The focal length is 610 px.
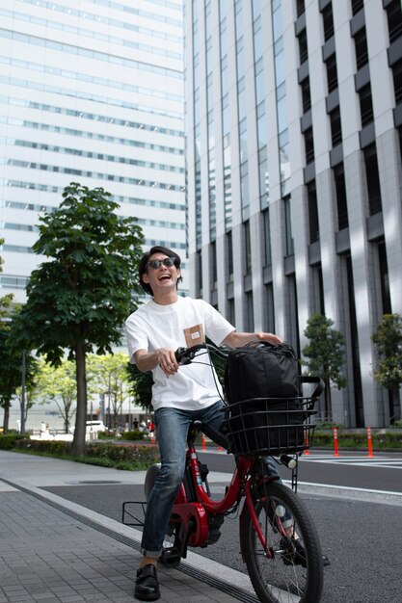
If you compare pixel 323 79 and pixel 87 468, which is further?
pixel 323 79

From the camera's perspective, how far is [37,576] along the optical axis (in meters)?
3.92

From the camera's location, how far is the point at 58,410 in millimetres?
79312

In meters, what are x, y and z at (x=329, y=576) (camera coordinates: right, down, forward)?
(0.85, 1.81, 4.01)

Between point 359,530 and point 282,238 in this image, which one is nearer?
point 359,530

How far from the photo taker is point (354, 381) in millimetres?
32438

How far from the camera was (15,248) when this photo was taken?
77.4 meters

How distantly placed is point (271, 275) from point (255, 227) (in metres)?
3.85

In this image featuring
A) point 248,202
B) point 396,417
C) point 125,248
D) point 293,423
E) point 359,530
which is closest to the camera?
point 293,423

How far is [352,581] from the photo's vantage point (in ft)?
12.7

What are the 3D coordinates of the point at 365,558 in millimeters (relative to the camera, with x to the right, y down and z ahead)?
(1221, 1903, 4504)

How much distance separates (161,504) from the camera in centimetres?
355

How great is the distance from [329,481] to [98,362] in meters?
51.6

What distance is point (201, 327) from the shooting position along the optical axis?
12.0 feet

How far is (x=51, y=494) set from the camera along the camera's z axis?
8.69 metres

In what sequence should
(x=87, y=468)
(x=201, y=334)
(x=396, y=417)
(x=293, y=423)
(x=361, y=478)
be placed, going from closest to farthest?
(x=293, y=423) < (x=201, y=334) < (x=361, y=478) < (x=87, y=468) < (x=396, y=417)

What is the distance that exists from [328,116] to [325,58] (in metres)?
3.51

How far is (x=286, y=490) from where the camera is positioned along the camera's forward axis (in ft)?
9.82

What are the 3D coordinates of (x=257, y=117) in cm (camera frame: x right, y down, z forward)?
(399, -1289, 4266)

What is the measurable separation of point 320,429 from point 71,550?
27099mm

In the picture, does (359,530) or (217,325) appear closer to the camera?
(217,325)

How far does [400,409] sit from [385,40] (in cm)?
1843

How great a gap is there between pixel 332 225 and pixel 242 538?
104ft
